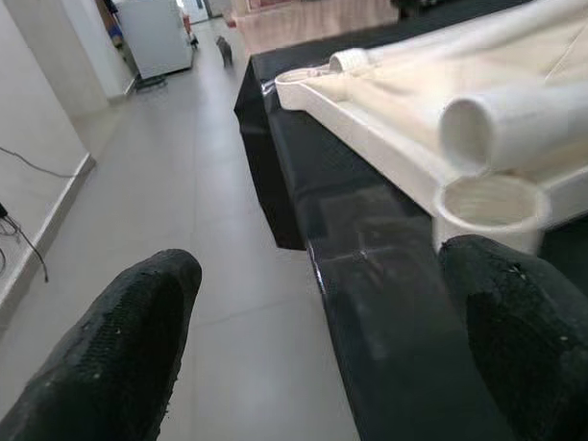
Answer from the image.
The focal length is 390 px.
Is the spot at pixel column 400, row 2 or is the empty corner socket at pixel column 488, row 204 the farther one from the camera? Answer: That's the spot at pixel column 400, row 2.
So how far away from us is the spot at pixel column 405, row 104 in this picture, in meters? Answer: It's 0.375 m away.
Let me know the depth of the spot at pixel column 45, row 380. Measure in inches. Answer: 2.3 in, roughly.
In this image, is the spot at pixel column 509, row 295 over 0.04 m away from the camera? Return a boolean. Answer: true
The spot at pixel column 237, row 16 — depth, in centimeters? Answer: 123.2 cm.
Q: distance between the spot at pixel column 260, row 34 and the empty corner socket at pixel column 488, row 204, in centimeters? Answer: My estimate is 120.1 cm.
